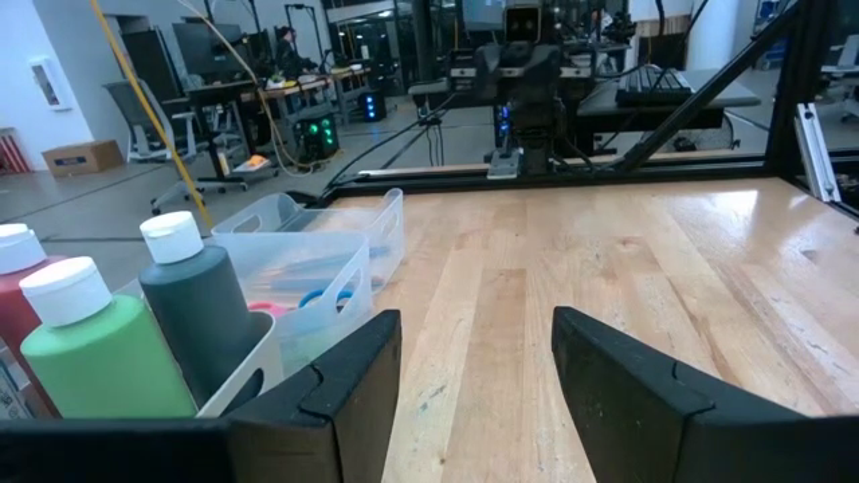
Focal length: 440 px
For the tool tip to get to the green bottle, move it 160 mm left, 55 mm down and 67 mm forward.
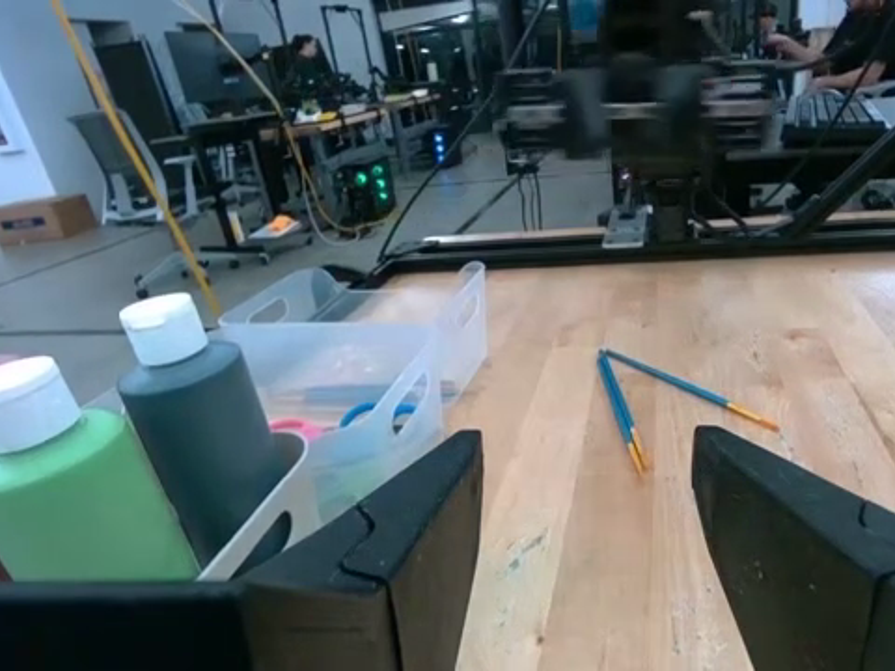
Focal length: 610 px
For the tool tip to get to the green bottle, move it 160 mm left, 56 mm down and 67 mm forward.
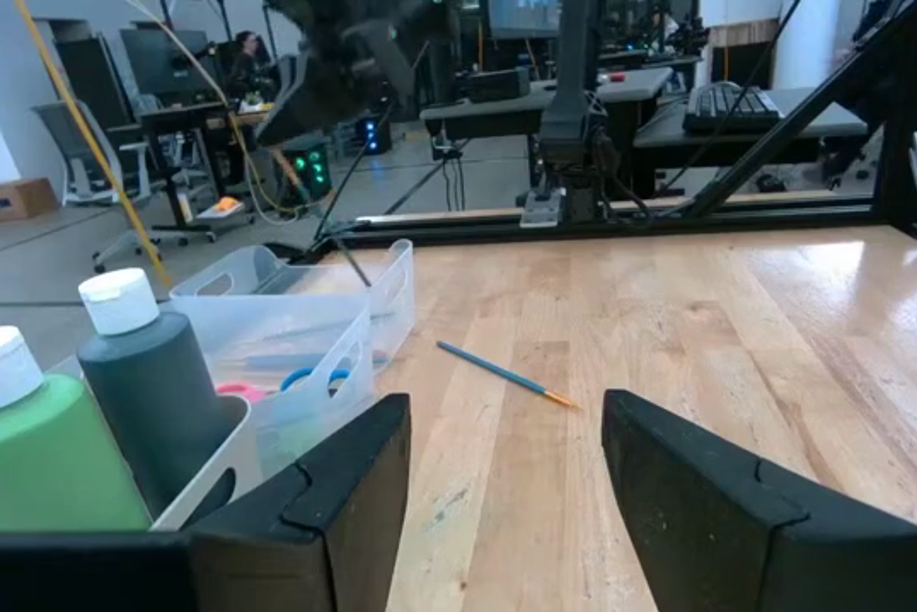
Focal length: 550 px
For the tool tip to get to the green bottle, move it 160 mm left, 55 mm down and 67 mm forward.
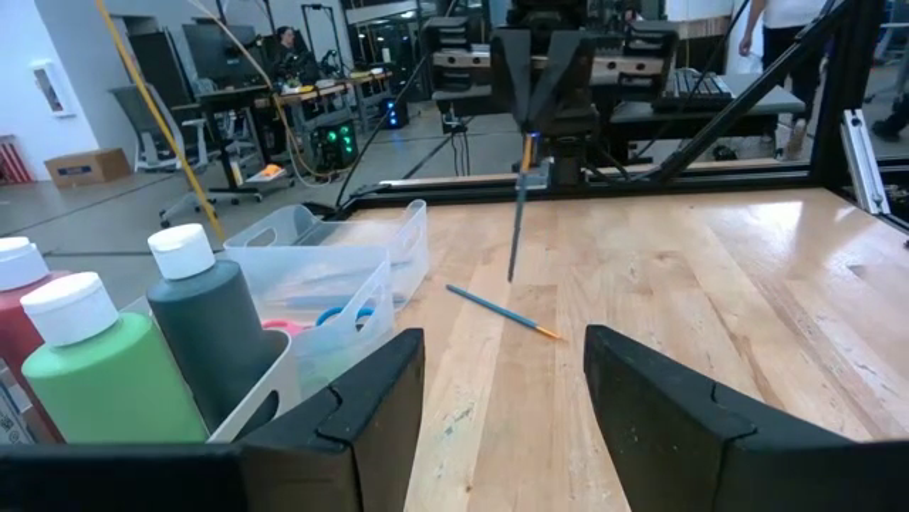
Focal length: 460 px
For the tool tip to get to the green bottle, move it 160 mm left, 55 mm down and 67 mm forward.
